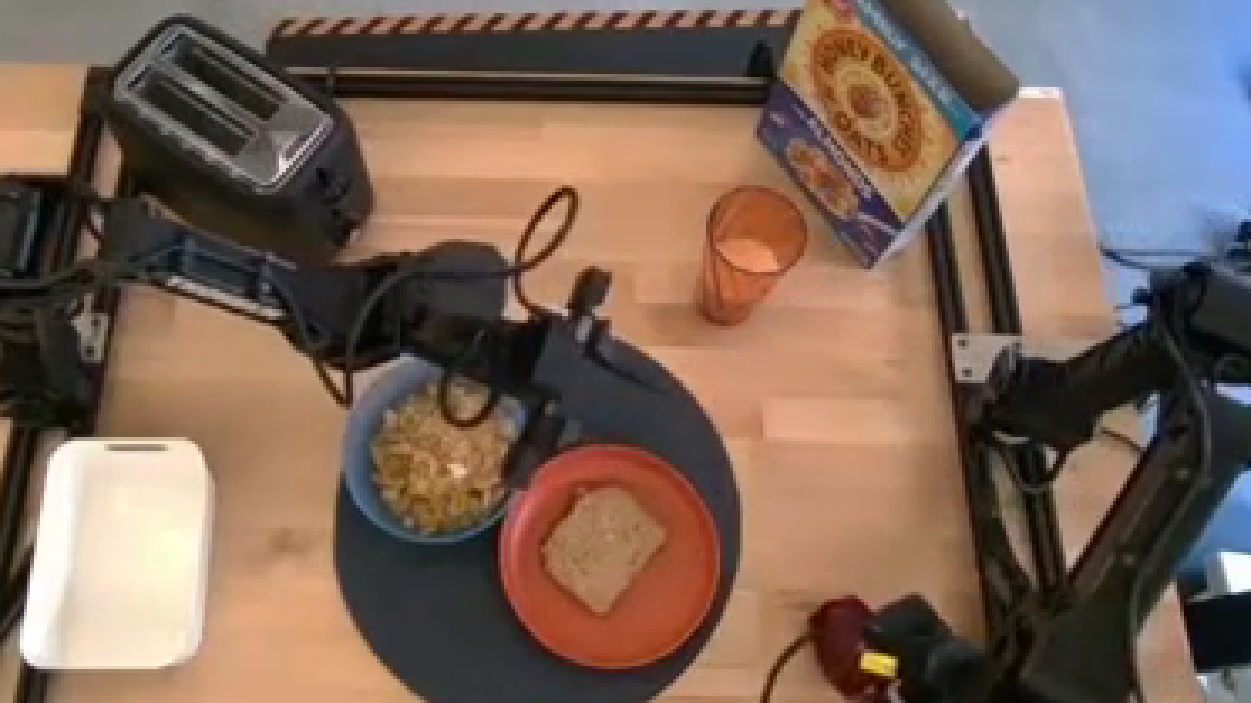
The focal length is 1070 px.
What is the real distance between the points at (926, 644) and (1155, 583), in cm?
20.6
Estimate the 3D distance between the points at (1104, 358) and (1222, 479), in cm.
18.2
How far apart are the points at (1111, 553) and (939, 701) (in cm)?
19.5
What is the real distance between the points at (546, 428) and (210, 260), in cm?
28.0
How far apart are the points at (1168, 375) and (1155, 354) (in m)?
0.02
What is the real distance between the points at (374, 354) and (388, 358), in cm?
1.1
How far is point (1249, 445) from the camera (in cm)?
62.0
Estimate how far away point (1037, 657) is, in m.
0.66
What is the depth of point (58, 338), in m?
0.92
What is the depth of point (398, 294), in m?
0.80
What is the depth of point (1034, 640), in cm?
66.0
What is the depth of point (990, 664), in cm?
68.5
